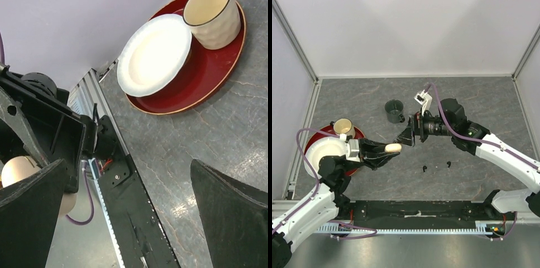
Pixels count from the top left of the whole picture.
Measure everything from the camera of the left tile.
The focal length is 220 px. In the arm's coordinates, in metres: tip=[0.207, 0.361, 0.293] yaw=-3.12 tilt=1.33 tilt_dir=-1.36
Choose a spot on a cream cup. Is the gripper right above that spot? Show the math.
Cream cup: at (211, 19)
Where the gripper would land: (235, 199)
Offset right in the picture ≈ 0.039 m (as if seen from straight overhead; perspective puts the point's pixel left of the landing spot)
Offset up in the picture ≈ 0.284 m
Picture right, in the arm's axes = (cos(yaw), sin(yaw)) = (cos(-3.12), sin(-3.12)) = (-1.000, -0.022)
Picture up, in the arm's axes = (-sin(yaw), cos(yaw)) = (0.022, -1.000)
Move = offset right × picture right + offset up × picture up = 0.039 × (-1.000, -0.022) + 0.284 × (0.022, -1.000) = (-0.033, -0.285) m
Goal = tip + move = (0.207, 0.361) + (-0.033, -0.285) = (0.174, 0.076) m
Length of the move = √((-0.033)² + (-0.285)²) = 0.287 m
Lined up (within 0.02 m)? 0.287 ≥ 0.02, so no
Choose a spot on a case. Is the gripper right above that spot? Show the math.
Case: at (16, 170)
Where the gripper would land: (235, 199)
Offset right in the picture ≈ -0.061 m
Offset up in the picture ≈ -0.003 m
Picture right, in the arm's axes = (cos(yaw), sin(yaw)) = (cos(-3.12), sin(-3.12)) = (-1.000, -0.022)
Picture up, in the arm's axes = (-sin(yaw), cos(yaw)) = (0.022, -1.000)
Move = offset right × picture right + offset up × picture up = -0.061 × (-1.000, -0.022) + (-0.003) × (0.022, -1.000) = (0.061, 0.004) m
Goal = tip + move = (0.207, 0.361) + (0.061, 0.004) = (0.268, 0.365) m
Length of the move = √(0.061² + 0.004²) = 0.061 m
Lined up (within 0.02 m)? 0.061 ≥ 0.02, so no
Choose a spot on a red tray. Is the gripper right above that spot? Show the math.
Red tray: at (210, 72)
Where the gripper would land: (235, 199)
Offset right in the picture ≈ 0.000 m
Offset up in the picture ≈ 0.247 m
Picture right, in the arm's axes = (cos(yaw), sin(yaw)) = (cos(-3.12), sin(-3.12)) = (-1.000, -0.022)
Picture up, in the arm's axes = (-sin(yaw), cos(yaw)) = (0.022, -1.000)
Move = offset right × picture right + offset up × picture up = 0.000 × (-1.000, -0.022) + 0.247 × (0.022, -1.000) = (0.005, -0.247) m
Goal = tip + move = (0.207, 0.361) + (0.005, -0.247) = (0.212, 0.114) m
Length of the move = √(0.005² + (-0.247)²) = 0.247 m
Lined up (within 0.02 m)? 0.247 ≥ 0.02, so no
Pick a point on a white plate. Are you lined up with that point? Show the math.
White plate: at (154, 53)
Where the gripper would land: (235, 199)
Offset right in the picture ≈ -0.115 m
Offset up in the picture ≈ 0.353 m
Picture right, in the arm's axes = (cos(yaw), sin(yaw)) = (cos(-3.12), sin(-3.12)) = (-1.000, -0.022)
Picture up, in the arm's axes = (-sin(yaw), cos(yaw)) = (0.022, -1.000)
Move = offset right × picture right + offset up × picture up = -0.115 × (-1.000, -0.022) + 0.353 × (0.022, -1.000) = (0.123, -0.350) m
Goal = tip + move = (0.207, 0.361) + (0.123, -0.350) = (0.330, 0.011) m
Length of the move = √(0.123² + (-0.350)²) = 0.371 m
Lined up (within 0.02 m)? 0.371 ≥ 0.02, so no
